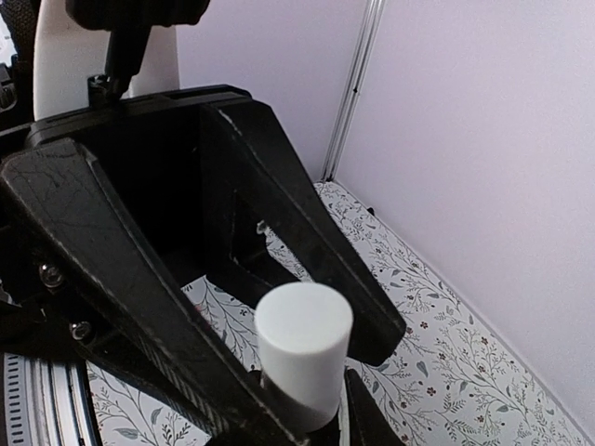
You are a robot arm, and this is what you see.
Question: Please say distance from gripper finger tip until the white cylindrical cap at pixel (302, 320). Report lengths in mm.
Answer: Something like 62 mm.

